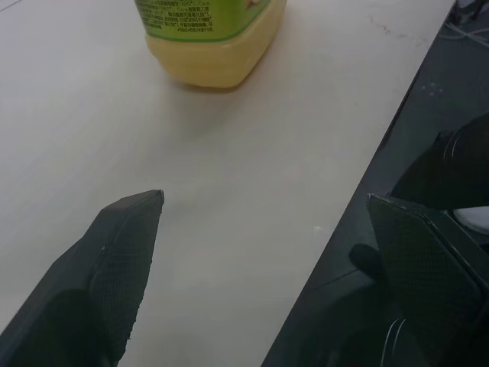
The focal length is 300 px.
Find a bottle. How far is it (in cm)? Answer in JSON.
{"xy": [208, 42], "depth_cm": 16.9}
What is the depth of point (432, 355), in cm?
6.5
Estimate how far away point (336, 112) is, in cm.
17.9
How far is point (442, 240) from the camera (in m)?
0.068
